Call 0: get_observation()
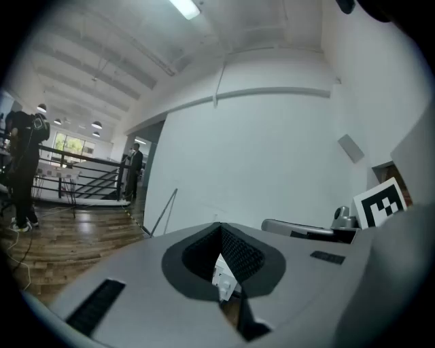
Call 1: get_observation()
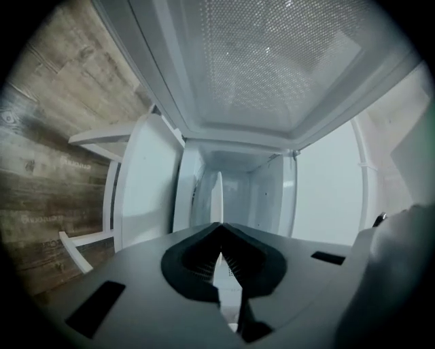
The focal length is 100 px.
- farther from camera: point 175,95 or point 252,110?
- Point 252,110.
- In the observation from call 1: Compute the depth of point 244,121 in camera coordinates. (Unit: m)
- 0.142 meters.
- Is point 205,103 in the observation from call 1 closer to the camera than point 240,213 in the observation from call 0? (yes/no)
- Yes.
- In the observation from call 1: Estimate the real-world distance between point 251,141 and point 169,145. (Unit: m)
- 0.147 meters.
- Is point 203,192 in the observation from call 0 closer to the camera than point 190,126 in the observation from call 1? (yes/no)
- No.
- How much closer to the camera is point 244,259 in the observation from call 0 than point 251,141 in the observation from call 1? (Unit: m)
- 0.102 meters.
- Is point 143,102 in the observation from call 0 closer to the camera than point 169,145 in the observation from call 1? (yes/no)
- No.
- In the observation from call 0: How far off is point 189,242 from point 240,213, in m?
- 0.769 meters.
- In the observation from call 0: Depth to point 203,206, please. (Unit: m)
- 0.921 meters.
